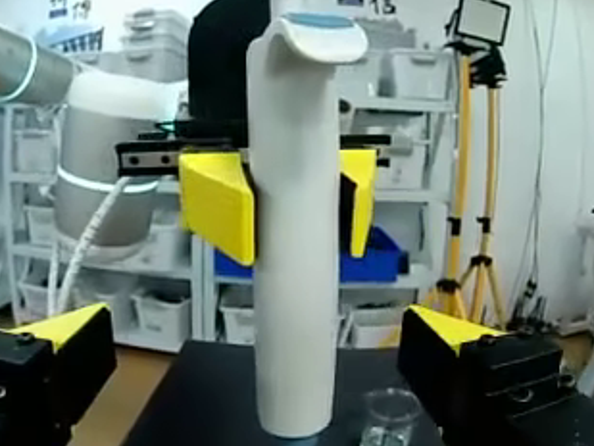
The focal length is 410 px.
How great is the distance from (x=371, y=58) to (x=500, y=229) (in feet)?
4.605

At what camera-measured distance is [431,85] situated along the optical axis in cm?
174.6

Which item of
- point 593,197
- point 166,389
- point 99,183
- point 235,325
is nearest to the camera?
point 99,183

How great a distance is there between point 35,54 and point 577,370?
2.607 metres

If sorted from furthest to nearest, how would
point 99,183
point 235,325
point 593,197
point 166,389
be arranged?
point 593,197
point 235,325
point 166,389
point 99,183

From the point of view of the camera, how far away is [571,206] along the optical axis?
2379 mm

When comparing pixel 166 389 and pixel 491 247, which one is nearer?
pixel 166 389

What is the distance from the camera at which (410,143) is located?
1705 mm

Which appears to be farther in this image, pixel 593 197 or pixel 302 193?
pixel 593 197

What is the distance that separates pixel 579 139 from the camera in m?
2.310

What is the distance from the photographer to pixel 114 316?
6.414 feet

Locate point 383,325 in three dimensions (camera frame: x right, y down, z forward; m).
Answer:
(0.468, 0.559, 2.112)

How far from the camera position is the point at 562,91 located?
226.0cm

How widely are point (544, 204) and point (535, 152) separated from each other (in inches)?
14.05

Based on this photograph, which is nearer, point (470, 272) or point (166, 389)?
point (166, 389)

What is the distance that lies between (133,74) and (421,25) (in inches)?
67.29

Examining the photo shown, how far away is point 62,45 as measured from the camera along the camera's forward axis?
220.3 cm

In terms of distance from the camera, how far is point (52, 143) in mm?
1822

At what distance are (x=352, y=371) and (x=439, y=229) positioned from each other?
1.808 m

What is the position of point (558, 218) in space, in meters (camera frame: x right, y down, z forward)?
(1.810, 0.029, 2.390)

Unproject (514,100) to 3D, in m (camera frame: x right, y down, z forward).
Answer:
(1.419, -0.731, 2.264)

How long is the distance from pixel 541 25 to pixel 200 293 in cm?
272.7

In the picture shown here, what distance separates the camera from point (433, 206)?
2.278m
